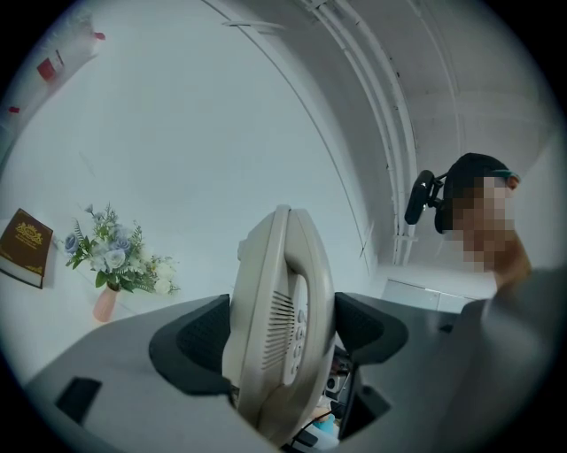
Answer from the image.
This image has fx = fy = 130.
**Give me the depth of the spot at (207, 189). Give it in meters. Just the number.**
0.463

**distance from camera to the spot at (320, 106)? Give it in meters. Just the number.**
0.879

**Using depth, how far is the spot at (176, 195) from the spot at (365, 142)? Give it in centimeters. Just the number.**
197.8

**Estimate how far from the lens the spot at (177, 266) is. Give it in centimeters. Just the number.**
41.0

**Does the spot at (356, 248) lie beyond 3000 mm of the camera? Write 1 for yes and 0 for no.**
0

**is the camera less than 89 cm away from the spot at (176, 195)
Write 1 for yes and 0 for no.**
1

